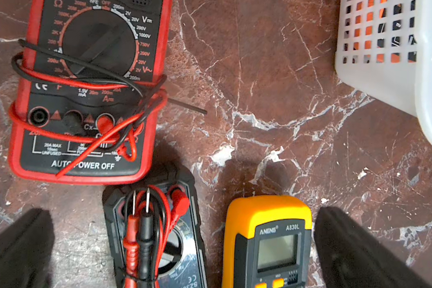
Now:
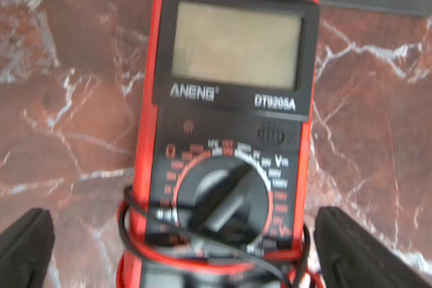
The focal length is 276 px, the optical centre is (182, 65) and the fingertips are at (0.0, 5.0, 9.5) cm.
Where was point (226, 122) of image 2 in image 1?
out of view
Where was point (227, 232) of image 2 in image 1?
[102, 66]
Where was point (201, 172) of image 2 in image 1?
[83, 21]
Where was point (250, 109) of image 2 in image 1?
out of view
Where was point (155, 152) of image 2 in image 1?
[45, 3]
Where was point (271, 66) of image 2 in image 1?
out of view
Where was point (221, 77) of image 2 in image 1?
out of view
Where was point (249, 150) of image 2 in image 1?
[122, 10]
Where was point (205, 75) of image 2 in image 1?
out of view
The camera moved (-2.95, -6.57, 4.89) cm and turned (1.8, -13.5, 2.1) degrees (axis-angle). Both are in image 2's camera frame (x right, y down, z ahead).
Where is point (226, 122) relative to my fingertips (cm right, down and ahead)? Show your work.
In image 1: out of view, so can't triangulate
Depth by eye ≈ 13.3 cm
Right of the camera ≈ 2.1 cm
Down from the camera ≈ 2.5 cm
From the fingertips = (right, down, depth) - fingertips = (2.1, 2.5, 13.3) - (0.0, 5.0, 9.5) = (2.1, -2.5, 3.8) cm
Between the fingers? no
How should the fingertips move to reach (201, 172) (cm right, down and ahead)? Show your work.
In image 1: (83, 21)
Lens distortion: small, but non-square pixels can throw off triangulation
Depth by eye ≈ 13.1 cm
Right of the camera ≈ 0.9 cm
Down from the camera ≈ 4.7 cm
From the fingertips = (right, down, depth) - fingertips = (0.9, 4.7, 13.1) - (0.0, 5.0, 9.5) = (0.9, -0.3, 3.6) cm
Between the fingers? no
